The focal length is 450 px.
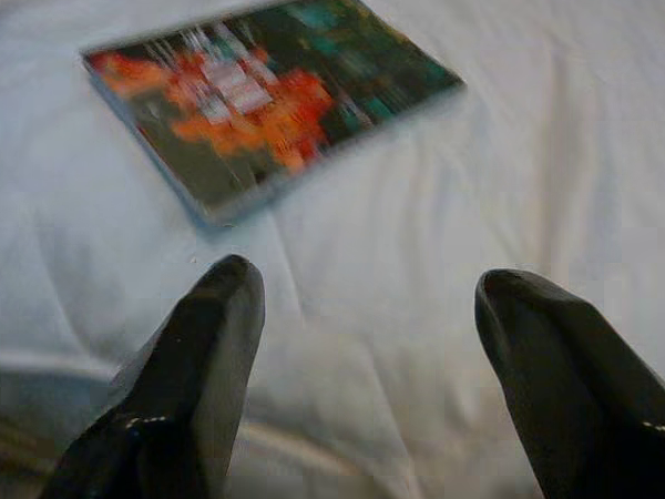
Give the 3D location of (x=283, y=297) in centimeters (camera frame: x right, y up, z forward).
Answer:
(-2.4, -2.3, 21.7)

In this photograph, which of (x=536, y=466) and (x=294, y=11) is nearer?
(x=536, y=466)

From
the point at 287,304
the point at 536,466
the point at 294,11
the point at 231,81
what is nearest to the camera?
the point at 536,466

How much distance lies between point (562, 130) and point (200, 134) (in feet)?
0.733

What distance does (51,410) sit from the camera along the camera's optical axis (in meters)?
0.282

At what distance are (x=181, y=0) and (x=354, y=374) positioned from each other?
298 millimetres

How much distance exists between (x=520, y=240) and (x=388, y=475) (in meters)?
0.135

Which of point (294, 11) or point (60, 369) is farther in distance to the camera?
point (294, 11)

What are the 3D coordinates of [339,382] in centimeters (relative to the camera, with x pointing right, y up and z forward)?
(0.3, -6.1, 20.9)

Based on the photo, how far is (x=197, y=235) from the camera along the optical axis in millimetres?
223

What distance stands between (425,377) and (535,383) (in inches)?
5.23

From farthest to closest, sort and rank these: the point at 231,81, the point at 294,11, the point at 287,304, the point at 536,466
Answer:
the point at 294,11 → the point at 231,81 → the point at 287,304 → the point at 536,466

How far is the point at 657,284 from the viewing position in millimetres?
224

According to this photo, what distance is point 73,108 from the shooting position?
253 millimetres

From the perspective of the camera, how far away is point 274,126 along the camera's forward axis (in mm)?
244

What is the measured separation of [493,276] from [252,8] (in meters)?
0.292

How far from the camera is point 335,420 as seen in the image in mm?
214

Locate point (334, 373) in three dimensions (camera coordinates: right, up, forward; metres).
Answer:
(0.001, -0.057, 0.210)

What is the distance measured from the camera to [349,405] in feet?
0.688

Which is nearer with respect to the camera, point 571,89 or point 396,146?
point 396,146

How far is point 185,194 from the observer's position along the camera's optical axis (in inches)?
8.64

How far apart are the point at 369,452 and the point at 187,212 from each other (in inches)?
5.83

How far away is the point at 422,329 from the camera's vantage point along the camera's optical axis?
0.688 ft
